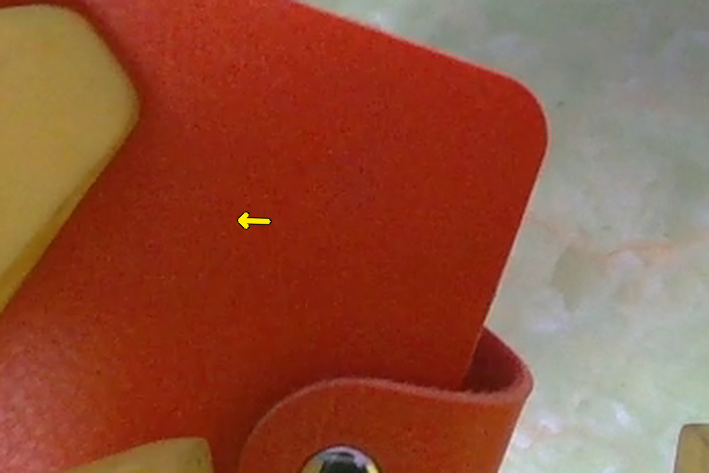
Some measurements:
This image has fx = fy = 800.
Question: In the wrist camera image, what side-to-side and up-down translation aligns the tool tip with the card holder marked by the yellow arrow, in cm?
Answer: 2.3 cm left, then 2.8 cm up

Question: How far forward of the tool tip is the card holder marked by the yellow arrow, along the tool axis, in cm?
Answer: 1.0 cm

